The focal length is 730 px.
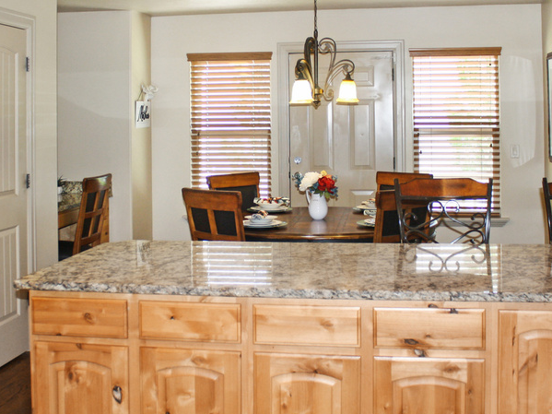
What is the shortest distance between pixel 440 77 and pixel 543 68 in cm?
83

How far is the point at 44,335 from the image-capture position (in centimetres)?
229

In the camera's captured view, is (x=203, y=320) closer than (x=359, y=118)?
Yes

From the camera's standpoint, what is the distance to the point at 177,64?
21.4ft

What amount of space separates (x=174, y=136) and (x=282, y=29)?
1.36 metres

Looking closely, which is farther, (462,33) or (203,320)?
(462,33)

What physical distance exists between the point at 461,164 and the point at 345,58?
135cm

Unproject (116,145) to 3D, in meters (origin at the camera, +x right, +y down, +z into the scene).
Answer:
(-1.35, -0.52, 6.13)

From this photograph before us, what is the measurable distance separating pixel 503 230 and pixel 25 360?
4.05 metres

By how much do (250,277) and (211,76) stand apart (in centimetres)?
444

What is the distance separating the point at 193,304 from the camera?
7.22 feet

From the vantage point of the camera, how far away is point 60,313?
227cm

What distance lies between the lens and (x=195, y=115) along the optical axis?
6576 millimetres

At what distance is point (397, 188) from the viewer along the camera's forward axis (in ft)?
11.1

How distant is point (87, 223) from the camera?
4.25 metres

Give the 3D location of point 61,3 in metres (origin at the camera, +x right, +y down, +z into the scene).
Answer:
(-1.69, -1.61, 5.65)

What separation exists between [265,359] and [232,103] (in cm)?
457

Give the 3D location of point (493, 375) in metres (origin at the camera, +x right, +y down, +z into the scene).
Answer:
(0.62, 0.48, 2.14)

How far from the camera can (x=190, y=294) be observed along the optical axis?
2199 millimetres

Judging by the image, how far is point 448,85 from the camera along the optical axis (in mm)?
6312
